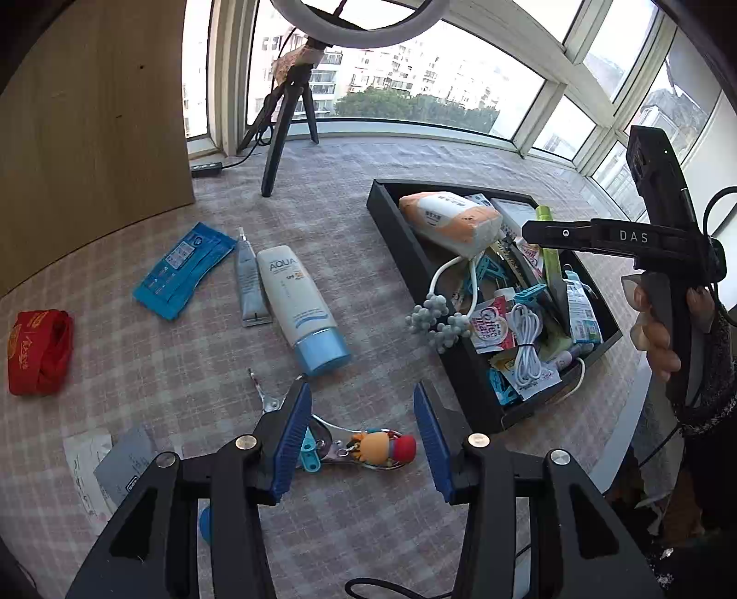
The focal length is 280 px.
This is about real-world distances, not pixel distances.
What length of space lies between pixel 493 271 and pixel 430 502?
29.0 cm

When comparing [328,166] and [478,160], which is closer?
[328,166]

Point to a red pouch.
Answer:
(39,352)

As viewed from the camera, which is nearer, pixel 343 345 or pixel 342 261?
pixel 343 345

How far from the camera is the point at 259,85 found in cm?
34.1

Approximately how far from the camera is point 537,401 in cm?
22.6

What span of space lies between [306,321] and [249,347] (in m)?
0.060

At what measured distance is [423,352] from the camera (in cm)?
27.9

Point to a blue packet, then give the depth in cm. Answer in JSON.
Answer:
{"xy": [182, 269], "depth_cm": 25.7}

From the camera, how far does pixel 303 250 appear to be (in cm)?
31.1

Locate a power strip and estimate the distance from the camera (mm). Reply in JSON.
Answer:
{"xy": [207, 167], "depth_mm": 333}

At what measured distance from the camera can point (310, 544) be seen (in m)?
0.165

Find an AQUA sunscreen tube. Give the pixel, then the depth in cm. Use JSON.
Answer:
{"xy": [300, 304], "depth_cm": 24.2}

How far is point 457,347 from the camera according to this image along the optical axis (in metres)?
0.249

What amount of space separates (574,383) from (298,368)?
36.2 cm

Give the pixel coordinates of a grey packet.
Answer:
(115,465)

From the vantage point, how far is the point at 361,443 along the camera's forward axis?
0.199 meters

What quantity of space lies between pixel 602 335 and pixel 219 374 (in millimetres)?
558

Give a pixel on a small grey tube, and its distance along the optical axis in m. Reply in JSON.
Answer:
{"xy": [248, 285], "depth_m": 0.262}

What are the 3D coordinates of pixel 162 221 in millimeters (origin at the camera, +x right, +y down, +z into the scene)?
(-263, -118, 285)

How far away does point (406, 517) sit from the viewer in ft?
0.630

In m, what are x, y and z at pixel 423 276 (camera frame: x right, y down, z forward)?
(0.060, -0.036, 0.280)

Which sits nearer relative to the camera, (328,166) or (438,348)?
(438,348)
